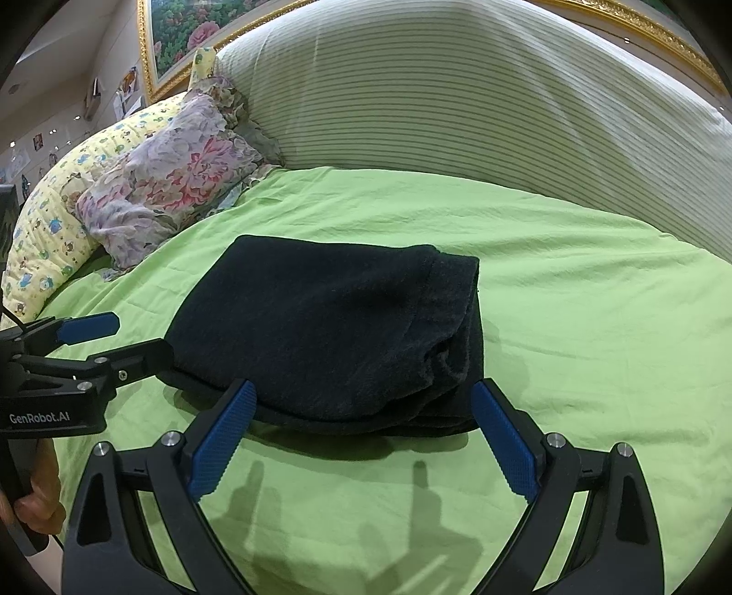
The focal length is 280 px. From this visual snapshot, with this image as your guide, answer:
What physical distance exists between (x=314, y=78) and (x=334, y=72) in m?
0.039

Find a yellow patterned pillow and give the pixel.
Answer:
[50,228]

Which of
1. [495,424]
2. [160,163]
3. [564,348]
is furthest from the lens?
[160,163]

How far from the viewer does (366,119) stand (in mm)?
366

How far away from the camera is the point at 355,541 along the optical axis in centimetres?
12.0

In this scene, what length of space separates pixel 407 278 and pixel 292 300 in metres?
0.076

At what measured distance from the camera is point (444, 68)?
0.853 ft

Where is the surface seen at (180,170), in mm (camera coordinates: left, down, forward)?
(322, -236, 378)

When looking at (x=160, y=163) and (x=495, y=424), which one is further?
(x=160, y=163)

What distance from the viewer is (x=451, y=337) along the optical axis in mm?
135

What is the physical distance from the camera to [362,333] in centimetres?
15.8

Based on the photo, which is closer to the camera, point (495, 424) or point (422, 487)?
point (495, 424)

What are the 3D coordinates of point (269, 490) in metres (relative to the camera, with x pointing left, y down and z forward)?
(0.061, 0.121, 0.146)

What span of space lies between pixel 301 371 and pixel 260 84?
0.528 metres

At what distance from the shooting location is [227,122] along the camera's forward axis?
0.439 metres

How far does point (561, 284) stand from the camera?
9.22 inches

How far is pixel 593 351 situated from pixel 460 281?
157 millimetres

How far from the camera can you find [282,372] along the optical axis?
154 mm
